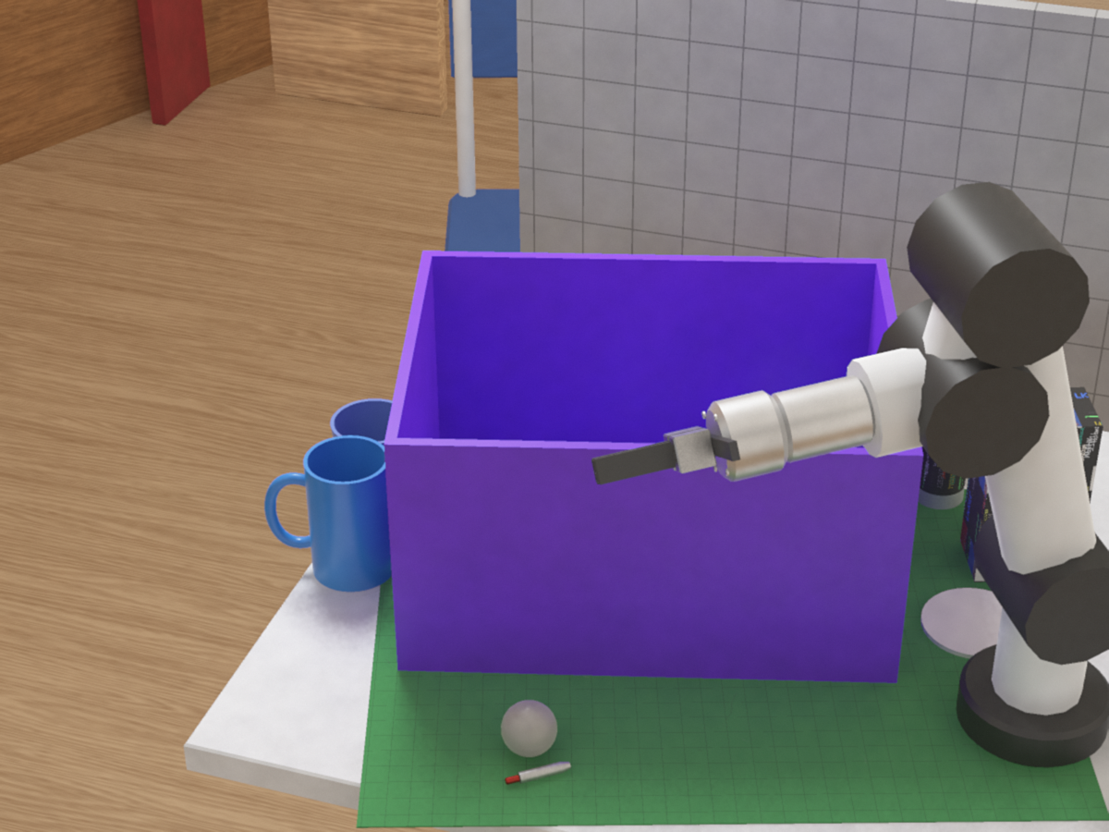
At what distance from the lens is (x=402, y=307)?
395.2 cm

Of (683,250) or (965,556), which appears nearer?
(965,556)

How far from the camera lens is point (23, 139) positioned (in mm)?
4492

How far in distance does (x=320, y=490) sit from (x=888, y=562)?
466 millimetres

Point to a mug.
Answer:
[341, 512]

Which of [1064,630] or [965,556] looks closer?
[1064,630]

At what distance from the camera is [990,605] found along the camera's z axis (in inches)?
67.11

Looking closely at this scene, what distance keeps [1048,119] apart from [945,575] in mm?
497

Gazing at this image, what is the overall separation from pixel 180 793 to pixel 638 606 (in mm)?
1418

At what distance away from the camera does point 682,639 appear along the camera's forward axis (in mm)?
1614

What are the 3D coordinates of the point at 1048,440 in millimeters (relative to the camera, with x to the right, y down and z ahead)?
(338, 17, 1399)

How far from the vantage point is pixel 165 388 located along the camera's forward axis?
12.172ft

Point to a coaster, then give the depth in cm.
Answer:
(962, 620), 168.9 cm

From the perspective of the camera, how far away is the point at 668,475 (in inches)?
60.18

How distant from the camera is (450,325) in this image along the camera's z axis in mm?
1805

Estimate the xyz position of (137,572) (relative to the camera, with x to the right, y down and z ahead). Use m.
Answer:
(-0.665, 0.250, 3.254)

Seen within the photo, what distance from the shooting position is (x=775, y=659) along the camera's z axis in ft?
5.320

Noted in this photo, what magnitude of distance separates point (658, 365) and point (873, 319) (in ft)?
0.640
